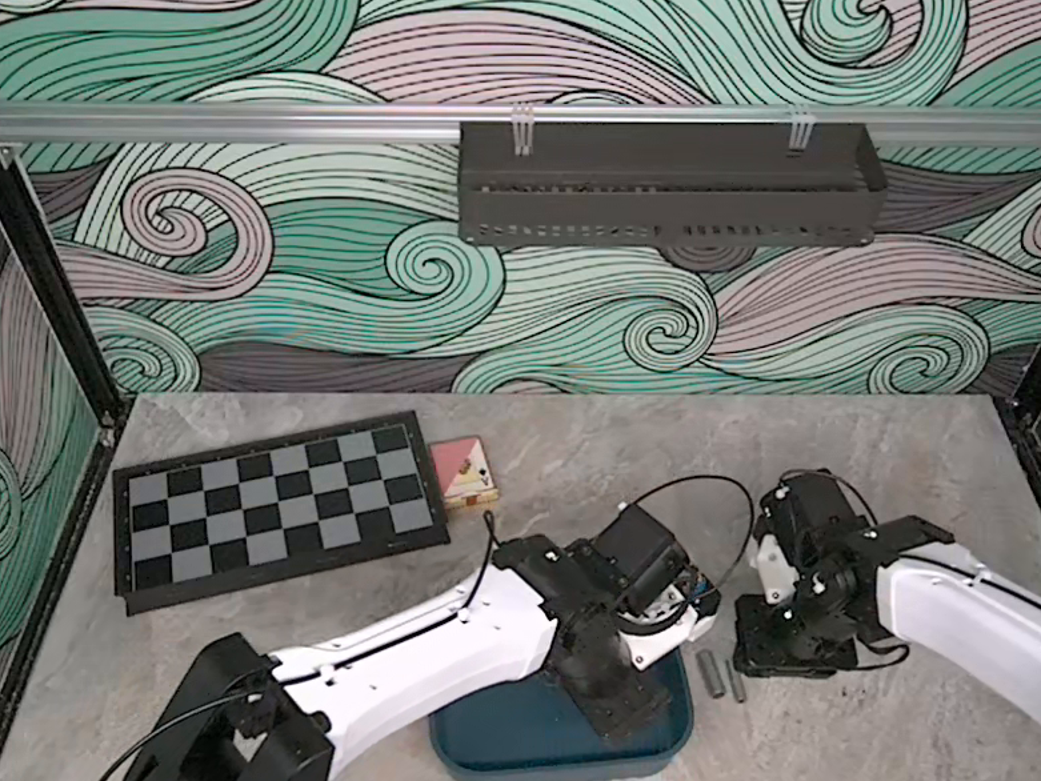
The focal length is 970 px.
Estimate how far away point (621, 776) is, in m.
0.918
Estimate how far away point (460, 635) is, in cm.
56.4
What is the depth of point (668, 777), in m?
0.922
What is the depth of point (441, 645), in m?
0.553
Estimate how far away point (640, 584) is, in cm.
70.5
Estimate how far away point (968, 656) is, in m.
0.596
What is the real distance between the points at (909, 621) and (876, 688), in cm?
37.1
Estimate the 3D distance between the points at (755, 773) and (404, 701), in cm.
50.7
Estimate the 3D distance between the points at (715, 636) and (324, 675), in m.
0.434
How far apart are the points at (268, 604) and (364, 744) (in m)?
0.558
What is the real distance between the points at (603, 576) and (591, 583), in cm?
4.1
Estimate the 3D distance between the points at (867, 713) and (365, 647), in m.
0.621
